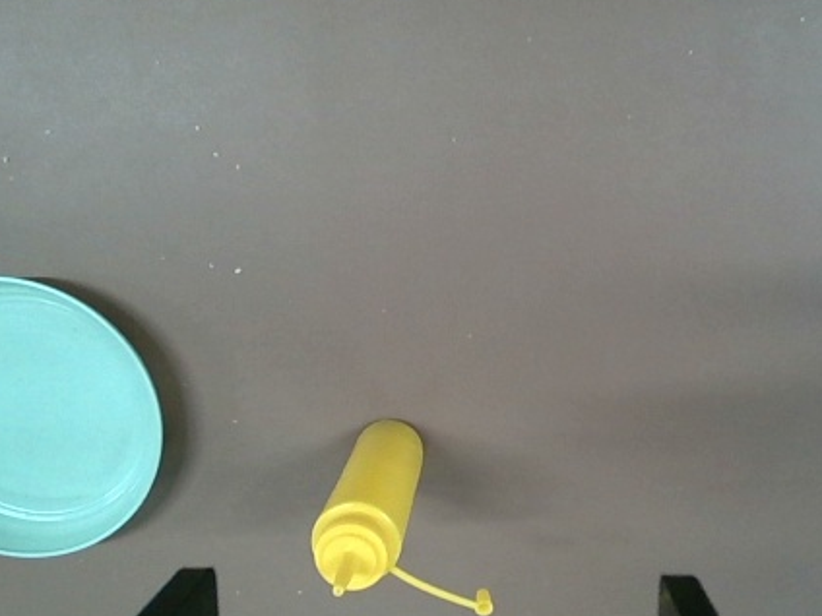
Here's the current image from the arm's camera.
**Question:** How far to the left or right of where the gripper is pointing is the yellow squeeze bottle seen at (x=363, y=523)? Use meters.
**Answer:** left: 0.055

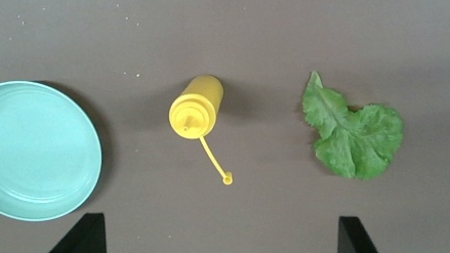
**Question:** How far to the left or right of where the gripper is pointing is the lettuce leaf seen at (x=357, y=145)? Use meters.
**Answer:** right: 0.160

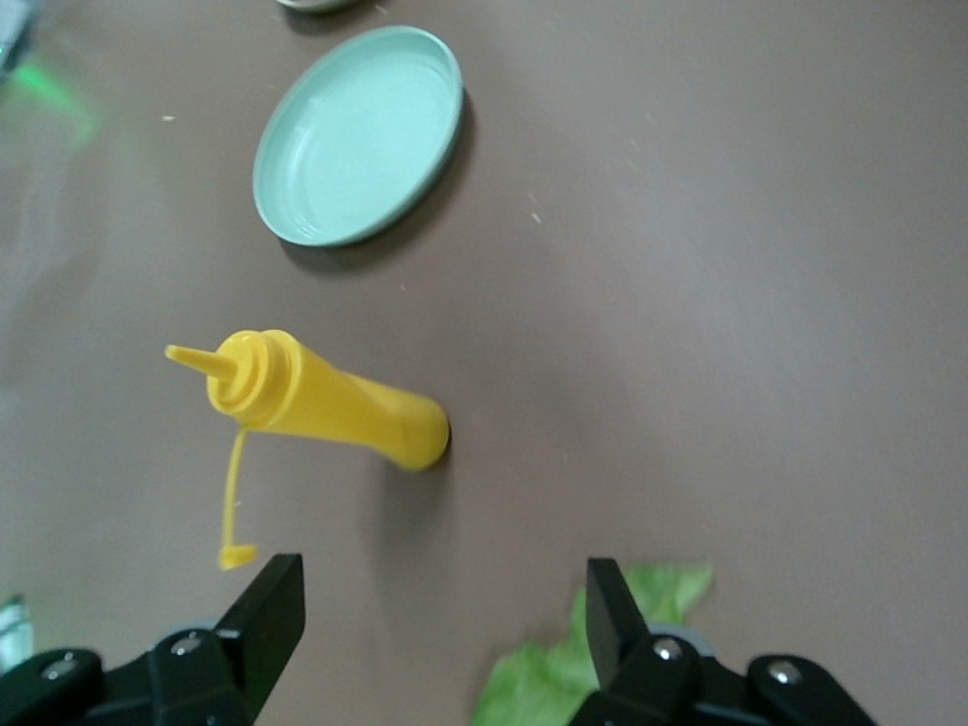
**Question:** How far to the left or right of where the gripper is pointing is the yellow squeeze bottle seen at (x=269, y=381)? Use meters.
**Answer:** left: 0.079

